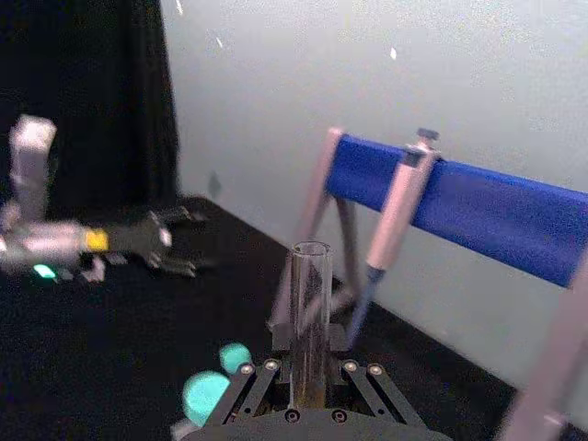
Say the depth of the surface at (536, 148).
A) 59.8 cm
B) 36.8 cm
C) 97.2 cm
D) 157.9 cm
B)
How far off is the surface at (582, 252) from whoever took this picture?
A) 2.5 cm
B) 25.6 cm
C) 5.4 cm
D) 11.7 cm
B)
distance camera the surface at (162, 339)
A) 7.1 cm
B) 47.8 cm
C) 13.4 cm
D) 25.3 cm
B)
closest to cam between the surface at (520, 382) and the surface at (201, 43)?
A) the surface at (520, 382)
B) the surface at (201, 43)
A)
How far does the surface at (270, 161) lie from the point of view of this shot?
A) 72.1 cm
B) 17.9 cm
C) 8.9 cm
D) 35.9 cm
A)
Compute the depth of the surface at (44, 62) in camera coordinates.
A) 55.7 cm
B) 81.5 cm
B)
Estimate the true distance between the surface at (582, 252) and the surface at (201, 43).
A) 271.5 cm
B) 81.1 cm
C) 148.4 cm
D) 496.7 cm
B)
Please give distance of the surface at (270, 161) from the surface at (536, 148).
A) 46.0 cm
B) 21.3 cm
C) 31.3 cm
A)
